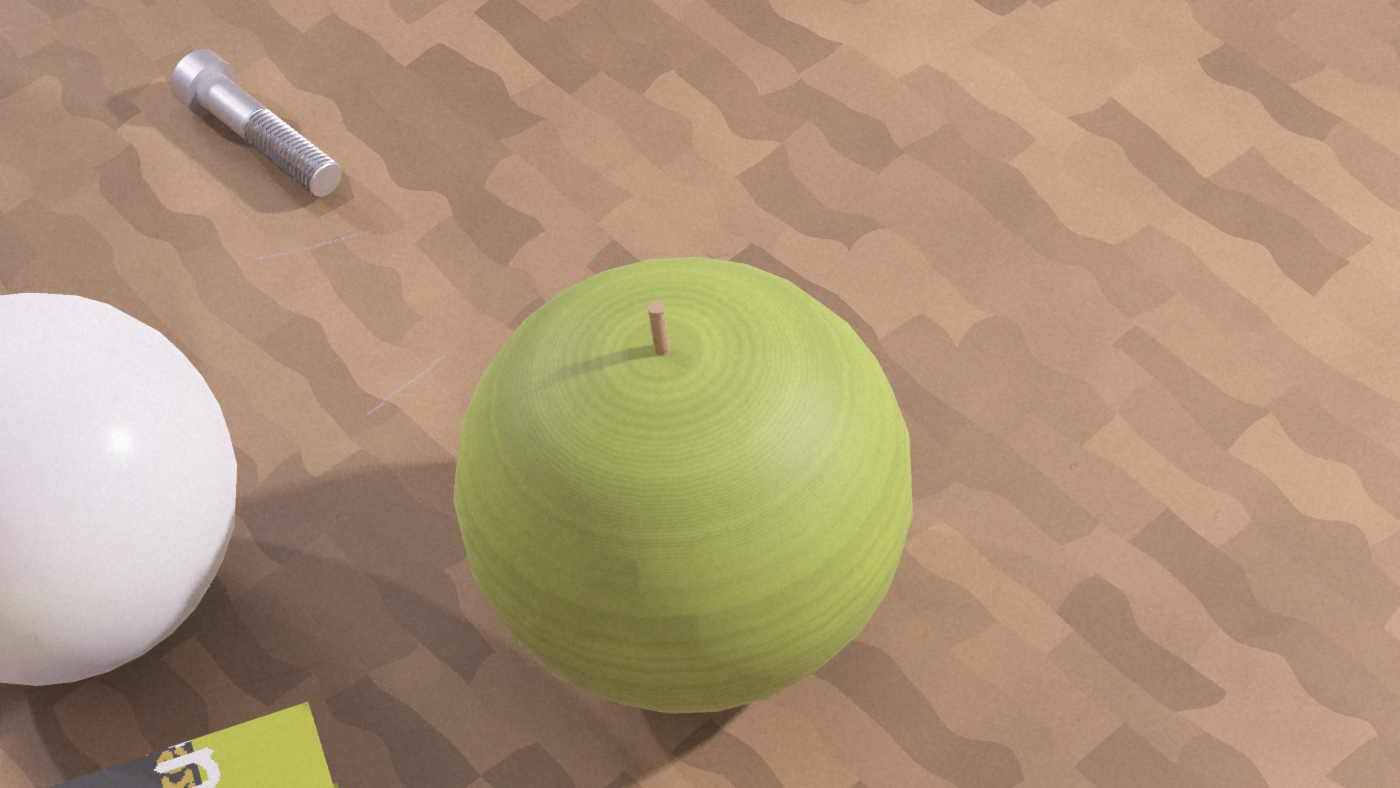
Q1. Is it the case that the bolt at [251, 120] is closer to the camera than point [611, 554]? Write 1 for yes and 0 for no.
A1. 0

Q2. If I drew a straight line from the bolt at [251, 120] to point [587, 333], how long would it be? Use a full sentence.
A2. Going straight from the bolt at [251, 120] to point [587, 333] covers 5.8 in.

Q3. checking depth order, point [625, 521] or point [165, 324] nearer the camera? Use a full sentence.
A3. Of point [625, 521] and point [165, 324], the lower depth value goes to point [625, 521].

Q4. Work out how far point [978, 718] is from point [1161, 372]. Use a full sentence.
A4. As the crow flies, point [978, 718] to point [1161, 372] is 3.2 in.

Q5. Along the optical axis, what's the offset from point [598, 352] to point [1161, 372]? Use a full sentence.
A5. Compared with point [598, 352], point [1161, 372] is farther from the lens by 3.0 in.

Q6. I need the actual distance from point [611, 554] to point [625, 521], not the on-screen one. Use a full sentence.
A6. As the crow flies, point [611, 554] to point [625, 521] is 0.2 in.

